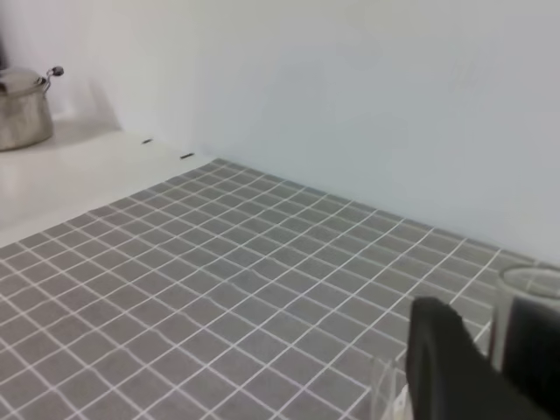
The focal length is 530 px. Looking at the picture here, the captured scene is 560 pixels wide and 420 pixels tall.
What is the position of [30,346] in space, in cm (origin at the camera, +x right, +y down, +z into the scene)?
(-25.5, 12.9, 56.9)

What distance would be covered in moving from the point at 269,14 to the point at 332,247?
0.388 meters

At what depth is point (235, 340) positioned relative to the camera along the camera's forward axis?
568 millimetres

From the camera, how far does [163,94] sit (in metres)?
1.118

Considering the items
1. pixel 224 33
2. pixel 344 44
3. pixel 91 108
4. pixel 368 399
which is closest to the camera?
pixel 368 399

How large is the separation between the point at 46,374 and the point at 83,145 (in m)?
0.763

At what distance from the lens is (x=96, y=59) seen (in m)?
1.245

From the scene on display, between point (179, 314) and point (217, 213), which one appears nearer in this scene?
point (179, 314)

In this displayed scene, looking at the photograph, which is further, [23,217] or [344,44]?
[23,217]

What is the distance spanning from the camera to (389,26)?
714mm

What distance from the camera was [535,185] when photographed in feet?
2.179

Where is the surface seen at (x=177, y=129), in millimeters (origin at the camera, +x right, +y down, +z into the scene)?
(-198, -202, 1132)

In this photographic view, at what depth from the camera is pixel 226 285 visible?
0.661 m

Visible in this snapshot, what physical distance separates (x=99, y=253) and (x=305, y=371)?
363mm

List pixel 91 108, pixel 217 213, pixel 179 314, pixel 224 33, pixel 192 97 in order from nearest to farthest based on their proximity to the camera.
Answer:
1. pixel 179 314
2. pixel 217 213
3. pixel 224 33
4. pixel 192 97
5. pixel 91 108

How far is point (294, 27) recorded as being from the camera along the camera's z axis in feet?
2.687

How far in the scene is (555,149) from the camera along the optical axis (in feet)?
2.076

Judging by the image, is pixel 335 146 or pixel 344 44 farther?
pixel 335 146

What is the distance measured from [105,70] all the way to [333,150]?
658mm

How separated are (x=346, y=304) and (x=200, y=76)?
0.585 m

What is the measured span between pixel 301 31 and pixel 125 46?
496 mm

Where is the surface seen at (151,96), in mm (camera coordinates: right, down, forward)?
(-255, -276, 1150)

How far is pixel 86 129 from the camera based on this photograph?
1.295 metres
